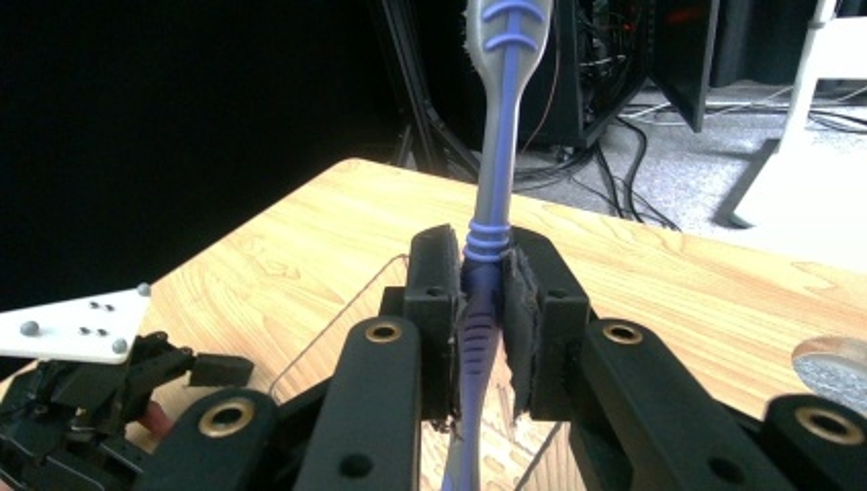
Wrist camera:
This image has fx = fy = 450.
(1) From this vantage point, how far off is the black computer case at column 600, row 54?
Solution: about 1581mm
